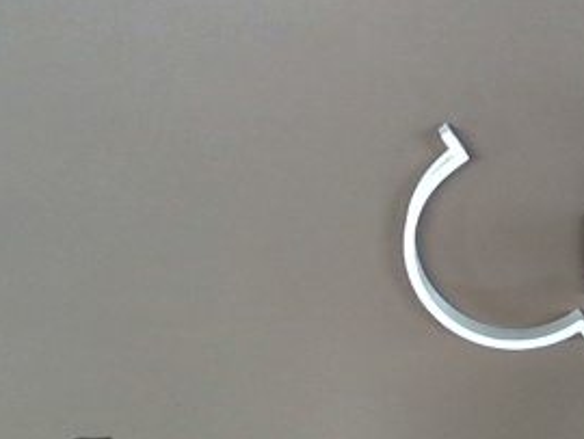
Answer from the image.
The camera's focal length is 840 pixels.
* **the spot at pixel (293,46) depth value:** 60.5 centimetres.
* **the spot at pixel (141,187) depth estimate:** 65.4 centimetres.
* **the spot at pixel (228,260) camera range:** 65.8 centimetres.
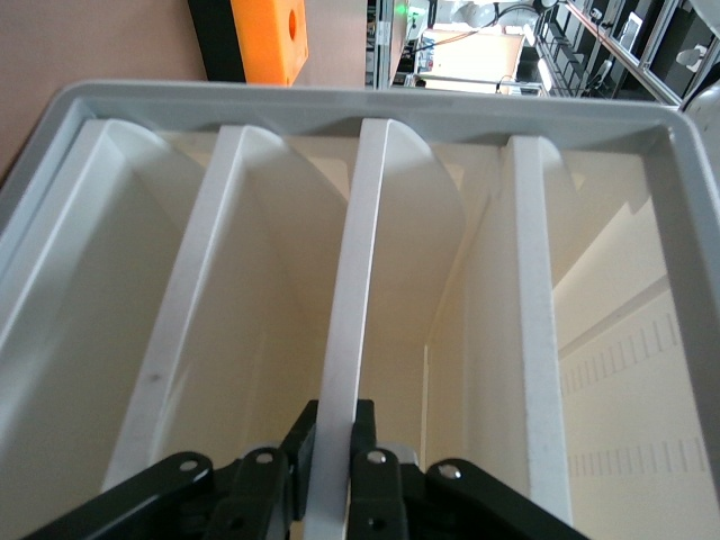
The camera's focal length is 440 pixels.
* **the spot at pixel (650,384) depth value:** 19.1 centimetres.
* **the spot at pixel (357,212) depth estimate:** 17.7 centimetres.
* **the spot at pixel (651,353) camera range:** 19.2 centimetres.
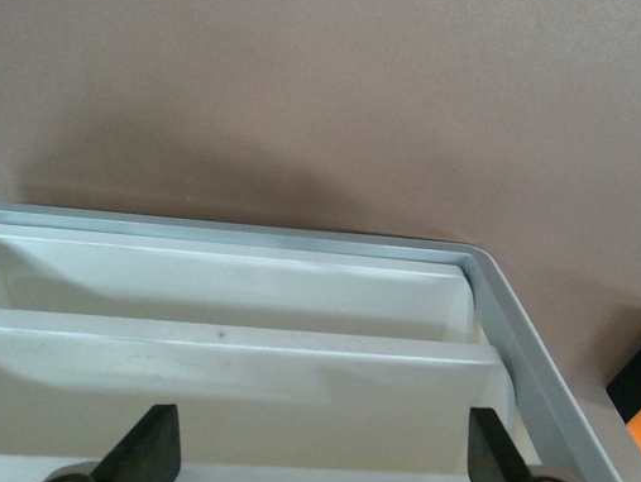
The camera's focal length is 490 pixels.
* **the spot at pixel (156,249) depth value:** 25.4 centimetres.
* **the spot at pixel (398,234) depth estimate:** 27.7 centimetres.
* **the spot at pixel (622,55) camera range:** 22.4 centimetres.
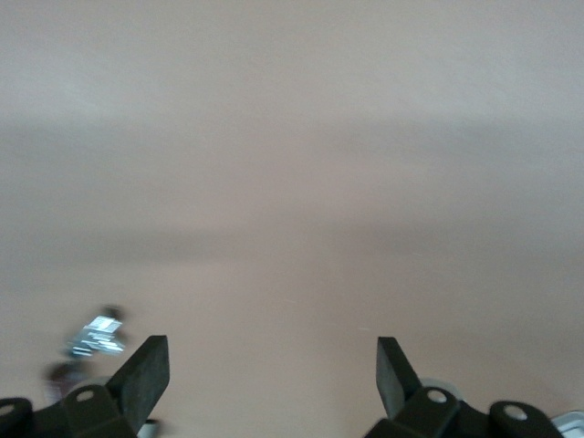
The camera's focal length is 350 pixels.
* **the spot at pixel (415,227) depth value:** 34.2 centimetres.
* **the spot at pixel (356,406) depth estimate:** 40.0 centimetres.
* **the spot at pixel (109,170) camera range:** 30.7 centimetres.
